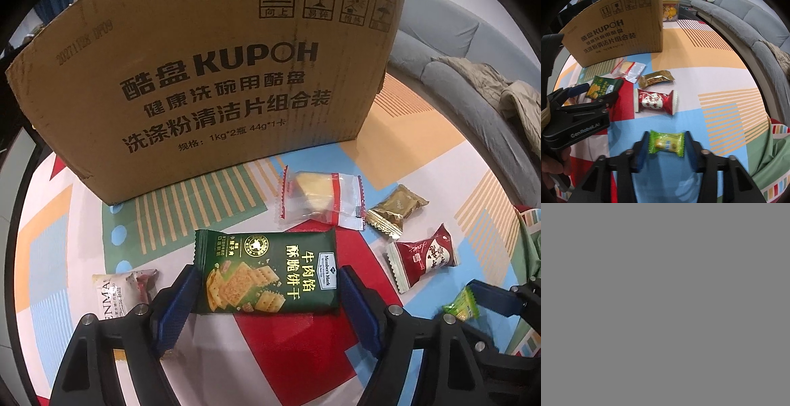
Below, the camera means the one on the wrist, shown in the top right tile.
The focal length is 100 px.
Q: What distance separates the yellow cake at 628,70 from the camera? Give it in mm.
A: approx. 153 millimetres
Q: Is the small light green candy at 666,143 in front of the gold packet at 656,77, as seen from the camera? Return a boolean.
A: true
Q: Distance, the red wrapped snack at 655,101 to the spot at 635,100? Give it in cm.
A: approx. 3.8 centimetres
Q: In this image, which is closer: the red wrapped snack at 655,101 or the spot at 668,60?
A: the red wrapped snack at 655,101
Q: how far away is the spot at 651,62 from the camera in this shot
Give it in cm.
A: approx. 17.2 centimetres
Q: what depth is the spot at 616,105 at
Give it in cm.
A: approx. 14.3 centimetres
